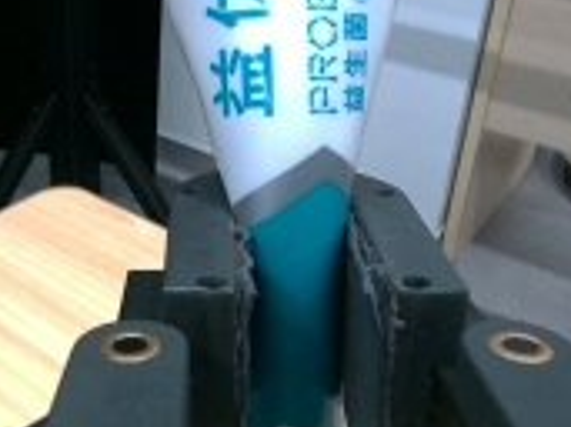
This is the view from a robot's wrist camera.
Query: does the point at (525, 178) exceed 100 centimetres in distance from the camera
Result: yes
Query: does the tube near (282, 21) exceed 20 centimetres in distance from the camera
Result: no
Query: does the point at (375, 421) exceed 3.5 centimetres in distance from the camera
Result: yes
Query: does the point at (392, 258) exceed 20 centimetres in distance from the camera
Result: no
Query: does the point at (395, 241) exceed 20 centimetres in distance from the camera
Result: no
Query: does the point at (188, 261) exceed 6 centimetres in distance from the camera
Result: yes
